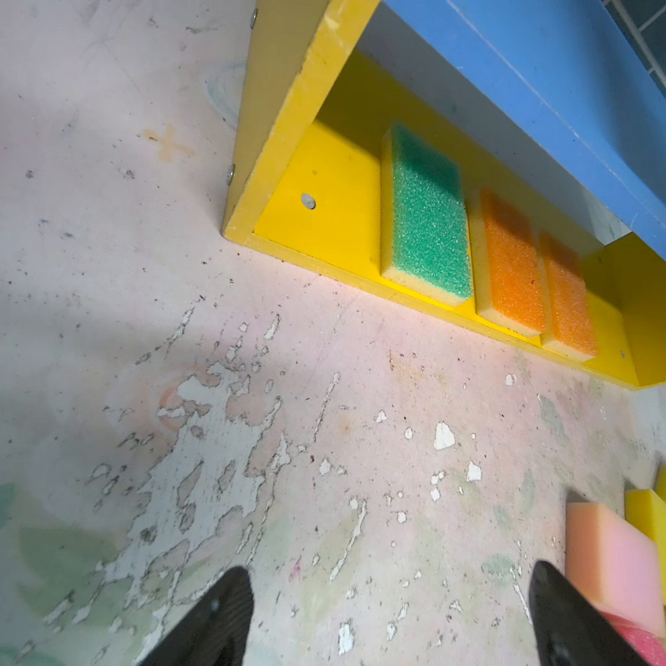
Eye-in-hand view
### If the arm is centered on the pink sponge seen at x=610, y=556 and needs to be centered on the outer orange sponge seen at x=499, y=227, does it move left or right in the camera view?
Left.

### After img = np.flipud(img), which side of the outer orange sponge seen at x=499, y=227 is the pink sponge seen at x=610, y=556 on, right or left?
Right.

